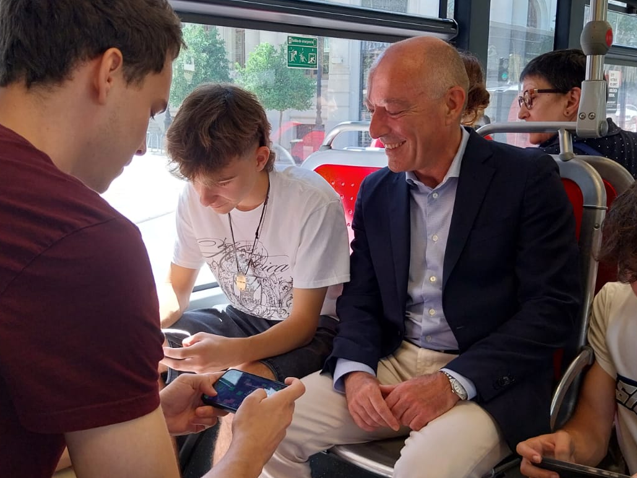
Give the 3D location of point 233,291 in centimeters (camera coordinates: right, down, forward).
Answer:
(-32, 20, 258)

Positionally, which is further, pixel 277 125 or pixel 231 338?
pixel 277 125

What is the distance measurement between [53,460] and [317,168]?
2706 mm

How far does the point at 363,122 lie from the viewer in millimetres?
3407

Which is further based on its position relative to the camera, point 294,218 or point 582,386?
point 294,218

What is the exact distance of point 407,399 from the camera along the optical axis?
1932 millimetres

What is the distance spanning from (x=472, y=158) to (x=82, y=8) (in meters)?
1.42

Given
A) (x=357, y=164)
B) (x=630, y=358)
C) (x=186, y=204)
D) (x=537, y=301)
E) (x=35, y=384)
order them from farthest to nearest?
(x=357, y=164)
(x=186, y=204)
(x=537, y=301)
(x=630, y=358)
(x=35, y=384)

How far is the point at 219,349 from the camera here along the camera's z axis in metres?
2.09

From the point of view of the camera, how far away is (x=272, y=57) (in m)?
3.40

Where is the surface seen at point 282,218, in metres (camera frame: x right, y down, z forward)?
(-0.13, -0.07, 2.38)

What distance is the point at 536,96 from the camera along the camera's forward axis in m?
3.43

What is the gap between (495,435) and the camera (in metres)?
1.88

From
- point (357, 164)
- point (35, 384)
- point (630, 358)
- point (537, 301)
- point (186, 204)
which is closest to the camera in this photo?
point (35, 384)

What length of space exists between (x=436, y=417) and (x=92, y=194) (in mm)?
1303

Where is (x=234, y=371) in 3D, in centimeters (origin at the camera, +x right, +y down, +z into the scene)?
(-19, 31, 157)

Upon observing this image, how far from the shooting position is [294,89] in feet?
11.7

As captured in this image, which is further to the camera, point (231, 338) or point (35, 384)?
point (231, 338)

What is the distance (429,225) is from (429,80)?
0.47 meters

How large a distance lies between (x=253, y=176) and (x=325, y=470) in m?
1.24

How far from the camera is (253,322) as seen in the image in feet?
8.47

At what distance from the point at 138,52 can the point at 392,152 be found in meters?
1.25

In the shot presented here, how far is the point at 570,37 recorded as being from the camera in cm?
546
